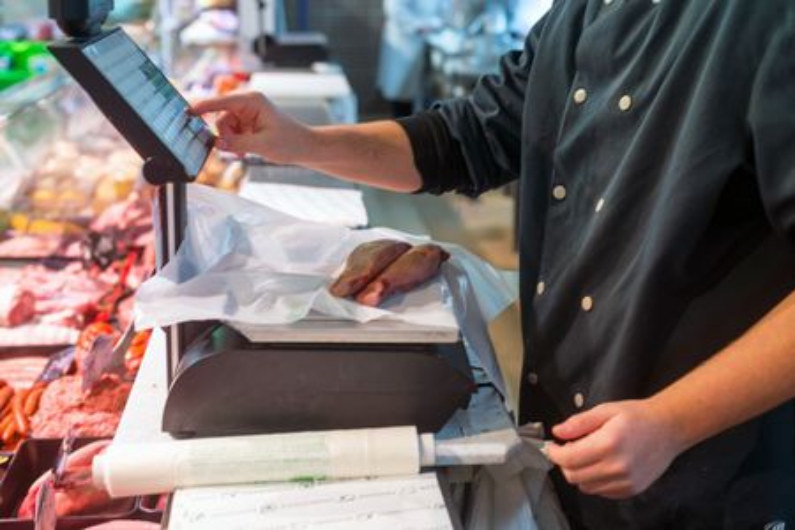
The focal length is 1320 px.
[request] the depth at the scale touchscreen display at pixel (152,98) in m? Digits only.
[reply] 1.66
[request] depth of the scale support pole at pixel (166,253)
I need it in m. Digits only.
[reply] 1.76
[request] What distance is the spot at (730,401) from the camera at in m? Digits only.
[reply] 1.62
[request] Does the white paper roll at pixel (258,460) lie beyond 2 m of the camera? True or false?
[reply] False
[request] From the scale support pole at pixel (166,253), how far is the scale touchscreen display at pixel (152,98) in m? Digits only.
[reply] 0.22
[request] how far away is the spot at (651,248) from the camera in this shot
I need it in m. Digits only.
[reply] 1.75
[request] How far is the spot at (246,223) from where the picture was taken in m? Digits only.
[reply] 1.93
[request] How far into the scene is the spot at (394,370), counting from the camera in m? Digits only.
[reply] 1.70
